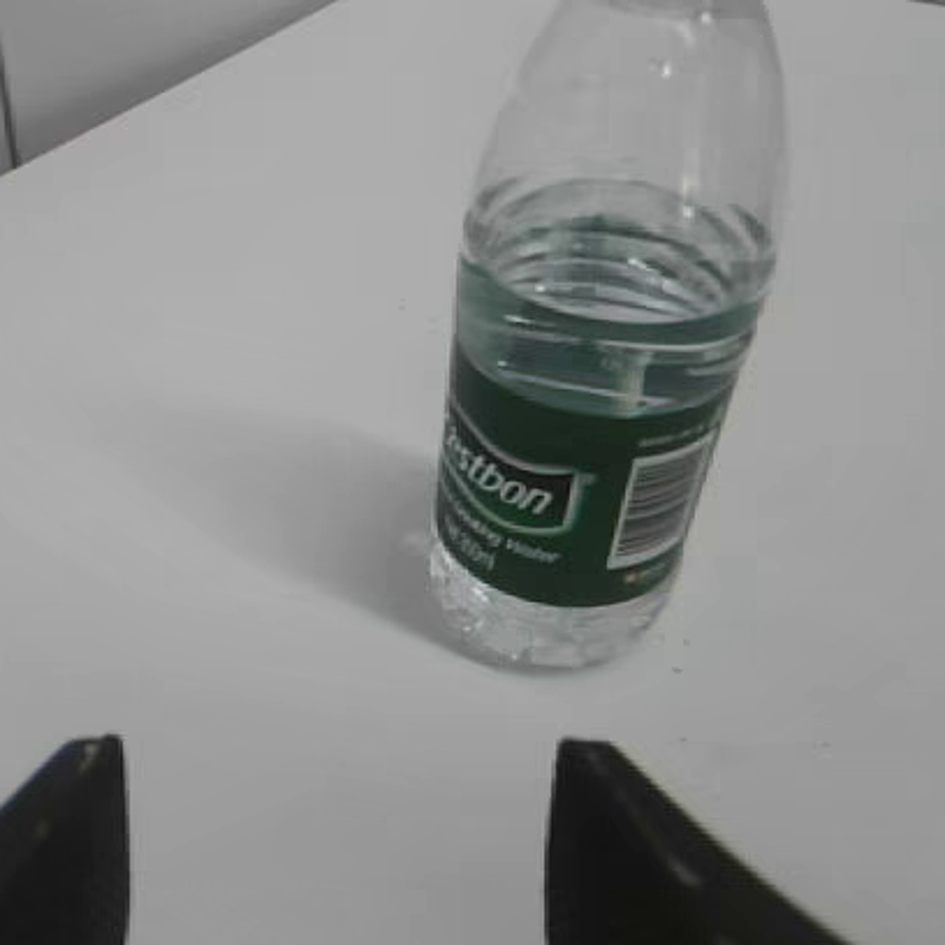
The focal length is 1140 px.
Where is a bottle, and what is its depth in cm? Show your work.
Location: (624, 218)
Edges: (457, 305), (745, 348)
Size in the image = sqrt((745 - 457)^2 + (348 - 305)^2) = 291 px
Actual size: about 5.4 cm
Distance from the camera = focal length * actual size / size in the image = 1140 * 5.4 / 291 = 21.2 cm
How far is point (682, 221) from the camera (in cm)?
20.2
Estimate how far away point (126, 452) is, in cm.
32.5
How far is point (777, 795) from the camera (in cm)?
23.8
